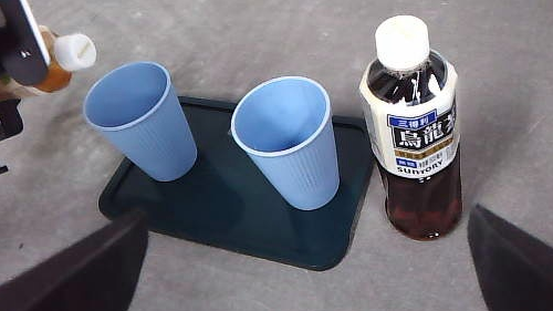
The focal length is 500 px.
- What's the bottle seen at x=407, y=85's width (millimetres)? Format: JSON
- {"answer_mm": 57}
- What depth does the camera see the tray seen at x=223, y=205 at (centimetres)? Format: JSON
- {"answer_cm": 48.0}
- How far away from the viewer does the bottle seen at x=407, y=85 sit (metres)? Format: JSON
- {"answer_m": 0.299}
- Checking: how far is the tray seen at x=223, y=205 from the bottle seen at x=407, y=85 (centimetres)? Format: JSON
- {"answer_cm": 25.4}
